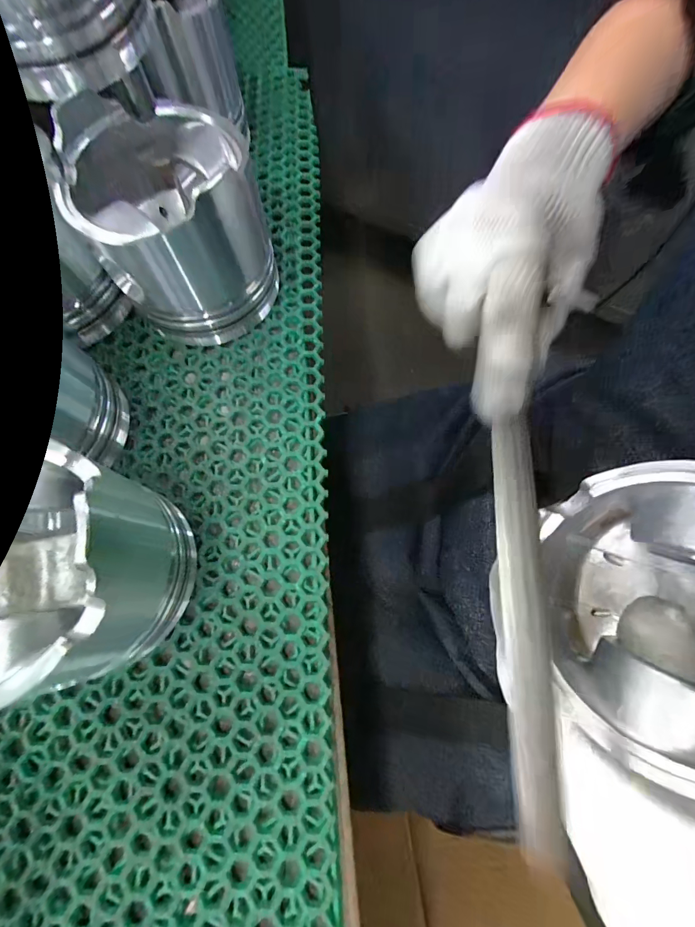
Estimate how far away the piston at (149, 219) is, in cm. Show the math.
Opposite edges: (167, 100), (167, 334)
Actual span ~ 13.2 cm
Apparent span = 334 - 100 = 234 px
Focal length ~ 380 px
Distance = focal length * actual span / apparent span = 380 * 13.2 / 234 = 21.4 cm
